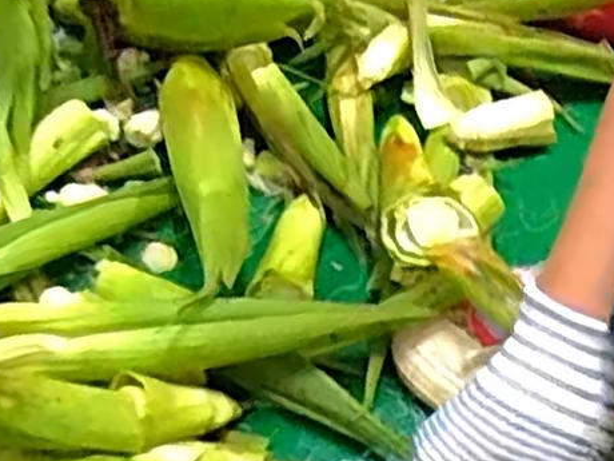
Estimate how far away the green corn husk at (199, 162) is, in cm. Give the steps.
Endpoints: (181, 57), (231, 288)
True size ≈ 14.6 cm
Size in pixels = √((231 - 181)² + (288 - 57)²) = 236 px
Focal length ≈ 900 px
Depth = focal length × true size / size in pixels = 900 × 14.6 / 236 = 55.7 cm
